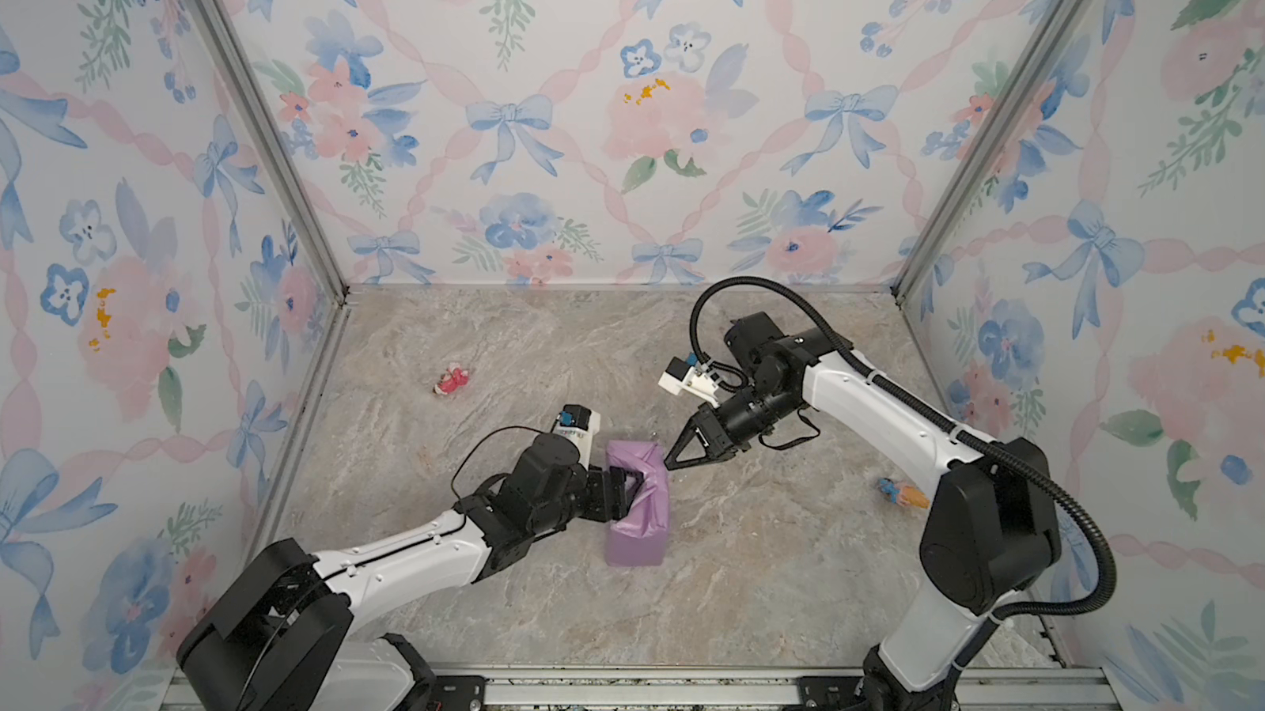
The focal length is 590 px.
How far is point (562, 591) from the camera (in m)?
0.855
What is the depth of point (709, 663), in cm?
79.4
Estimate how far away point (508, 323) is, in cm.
119.2
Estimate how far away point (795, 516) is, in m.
0.929
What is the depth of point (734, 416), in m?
0.739
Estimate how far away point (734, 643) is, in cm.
81.3
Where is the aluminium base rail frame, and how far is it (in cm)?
(382, 710), 61.7 cm
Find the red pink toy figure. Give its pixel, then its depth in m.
(452, 378), 1.062 m
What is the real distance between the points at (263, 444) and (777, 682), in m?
0.879
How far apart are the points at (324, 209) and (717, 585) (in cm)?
96.2
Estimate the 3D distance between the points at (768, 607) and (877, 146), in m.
0.796
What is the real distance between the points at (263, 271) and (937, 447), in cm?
102.0
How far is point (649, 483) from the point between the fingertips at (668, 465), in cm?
4.5
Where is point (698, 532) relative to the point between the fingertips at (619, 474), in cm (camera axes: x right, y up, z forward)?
12.7, -10.3, 6.3
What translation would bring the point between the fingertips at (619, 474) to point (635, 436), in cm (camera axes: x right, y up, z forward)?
3.9, 2.9, 17.7
